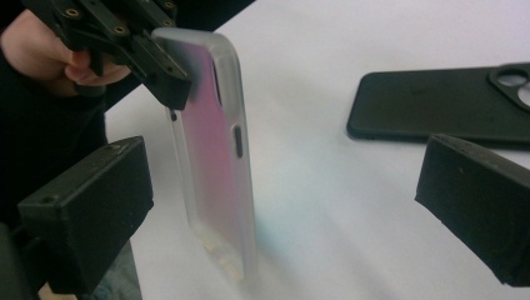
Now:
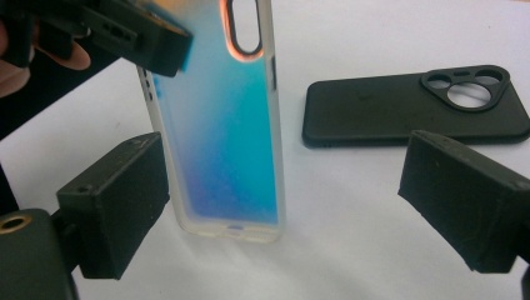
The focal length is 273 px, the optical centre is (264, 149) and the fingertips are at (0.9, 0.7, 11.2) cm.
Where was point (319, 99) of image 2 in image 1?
[370, 90]
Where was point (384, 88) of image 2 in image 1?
[443, 82]
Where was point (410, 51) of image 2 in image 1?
[487, 41]
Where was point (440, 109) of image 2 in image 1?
[505, 109]
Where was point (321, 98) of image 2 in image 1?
[373, 89]
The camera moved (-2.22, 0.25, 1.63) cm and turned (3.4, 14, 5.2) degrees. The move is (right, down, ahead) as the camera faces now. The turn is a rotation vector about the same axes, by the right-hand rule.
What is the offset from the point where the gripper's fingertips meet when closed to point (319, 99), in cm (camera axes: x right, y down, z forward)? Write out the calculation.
In image 1: (370, 90)
Lens distortion: small
Corrected for the turn = (370, 90) rotated by (-3.4, -14, -5.2) degrees = (293, 104)
Shift in x = 293 − 319 = -26 px
Pixels from centre = 293 − 264 = 29 px
Depth = (focal length × move right − pixels from centre × move ahead) / shift = (273 × (-2.22) − 29 × 1.63) / (-26) = (-606.06 − 47.27) / (-26) = -653.33 / (-26) = 25.1 cm
Right of the camera = (x − centre x) × depth / focal length = (319 − 264) × 25.1 / 273 = 5.1 cm
Down from the camera = (y − centre y) × depth / focal length = (99 − 149) × 25.1 / 273 = -4.6 cm
From the fingertips = (right, down, depth) − fingertips = (5.1, -4.6, 25.1) − (0.9, 0.7, 11.2) = (4.2, -5.3, 13.9) cm
Between the fingers? no
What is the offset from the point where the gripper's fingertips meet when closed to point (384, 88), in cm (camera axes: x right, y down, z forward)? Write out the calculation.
In image 1: (443, 82)
Lens distortion: small
Corrected for the turn = (443, 82) rotated by (-3.4, -14, -5.2) degrees = (353, 94)
Shift in x = 353 − 384 = -31 px
Pixels from centre = 353 − 264 = 89 px
Depth = (focal length × move right − pixels from centre × move ahead) / shift = (273 × (-2.22) − 89 × 1.63) / (-31) = (-606.06 − 145.07) / (-31) = -751.13 / (-31) = 24.2 cm
Right of the camera = (x − centre x) × depth / focal length = (384 − 264) × 24.2 / 273 = 10.6 cm
Down from the camera = (y − centre y) × depth / focal length = (88 − 149) × 24.2 / 273 = -5.4 cm
From the fingertips = (right, down, depth) − fingertips = (10.6, -5.4, 24.2) − (0.9, 0.7, 11.2) = (9.7, -6.1, 13.0) cm
Between the fingers? no
